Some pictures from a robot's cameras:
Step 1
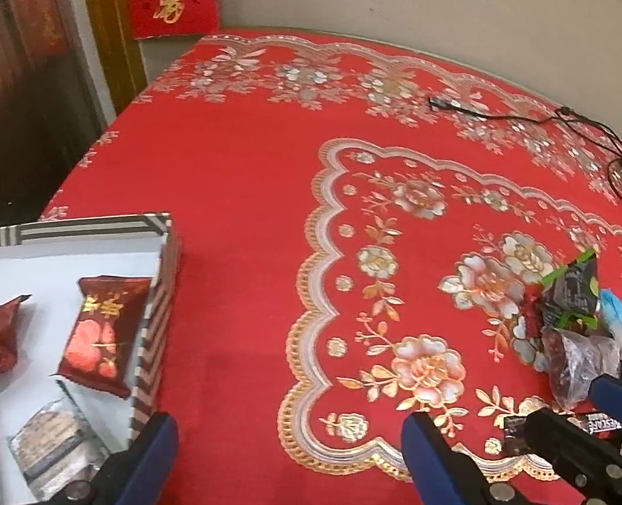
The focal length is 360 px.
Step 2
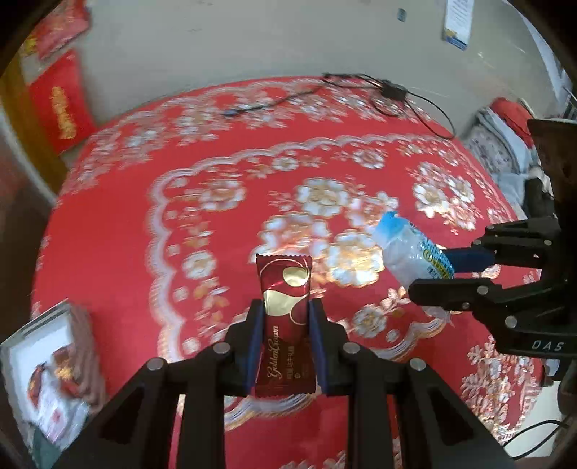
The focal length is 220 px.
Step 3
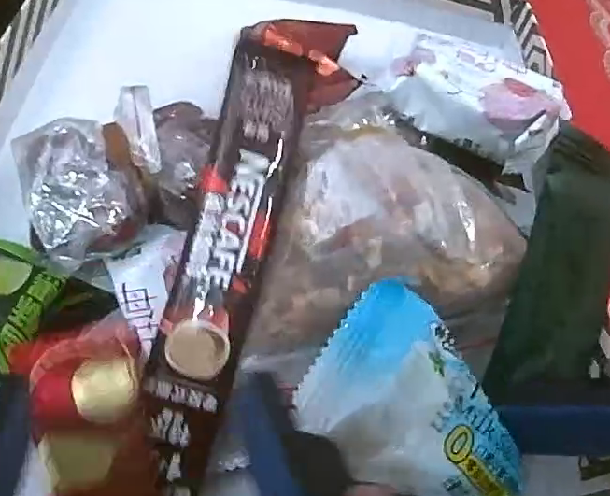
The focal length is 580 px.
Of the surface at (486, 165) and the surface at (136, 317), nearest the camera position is the surface at (136, 317).
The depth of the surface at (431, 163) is 15.5 centimeters.
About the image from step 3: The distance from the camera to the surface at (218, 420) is 14.0 centimeters.
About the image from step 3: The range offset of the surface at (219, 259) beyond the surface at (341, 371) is 2.7 centimeters.
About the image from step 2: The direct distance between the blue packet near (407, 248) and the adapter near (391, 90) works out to 50.4 centimeters.
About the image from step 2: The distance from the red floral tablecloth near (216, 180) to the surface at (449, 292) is 23.8 centimeters.
